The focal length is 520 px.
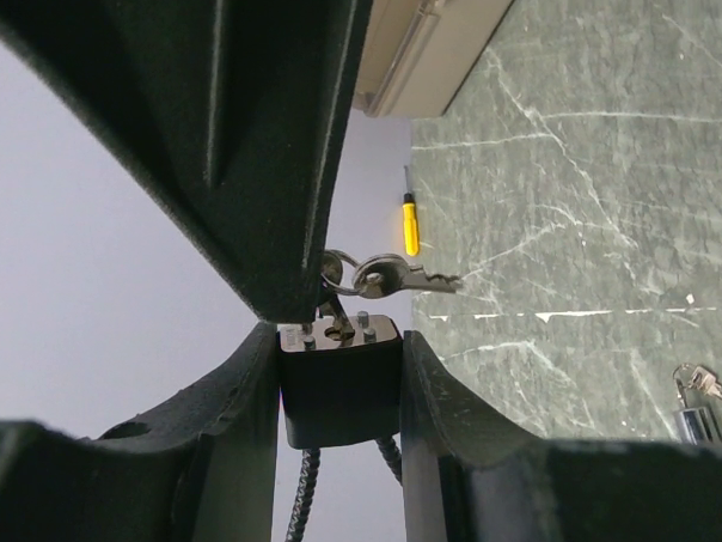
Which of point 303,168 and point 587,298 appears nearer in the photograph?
point 303,168

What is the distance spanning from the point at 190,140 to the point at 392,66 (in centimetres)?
62.2

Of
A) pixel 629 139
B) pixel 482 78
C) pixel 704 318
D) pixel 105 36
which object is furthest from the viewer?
pixel 482 78

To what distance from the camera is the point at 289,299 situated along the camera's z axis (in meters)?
0.114

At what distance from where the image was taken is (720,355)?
38.4 centimetres

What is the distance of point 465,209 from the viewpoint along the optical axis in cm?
69.8

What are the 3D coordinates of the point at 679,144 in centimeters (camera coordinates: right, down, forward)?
(26.6, -10.6, 42.3)

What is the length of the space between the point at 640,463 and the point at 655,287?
0.467m

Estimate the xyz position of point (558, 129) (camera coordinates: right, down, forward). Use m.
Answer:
(0.211, -0.150, 0.547)

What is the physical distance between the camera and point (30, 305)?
2.009 ft

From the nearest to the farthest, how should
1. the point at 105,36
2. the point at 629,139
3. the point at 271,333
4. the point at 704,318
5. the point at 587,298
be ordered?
the point at 105,36 → the point at 271,333 → the point at 704,318 → the point at 629,139 → the point at 587,298

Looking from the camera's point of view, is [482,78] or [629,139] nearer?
[629,139]

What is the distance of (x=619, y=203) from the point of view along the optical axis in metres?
0.474

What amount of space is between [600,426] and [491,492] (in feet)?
1.667

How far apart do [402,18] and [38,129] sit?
1.504 feet

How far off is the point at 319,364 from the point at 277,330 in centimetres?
1.4

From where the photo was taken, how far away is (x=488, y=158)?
25.83 inches

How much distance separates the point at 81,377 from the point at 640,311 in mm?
620

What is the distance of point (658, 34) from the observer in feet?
1.461

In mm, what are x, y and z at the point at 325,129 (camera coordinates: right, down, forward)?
(-7, -28, 102)

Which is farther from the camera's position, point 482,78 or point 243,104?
point 482,78

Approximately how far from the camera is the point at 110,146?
89 mm

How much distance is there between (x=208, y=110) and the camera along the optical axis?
0.095 metres
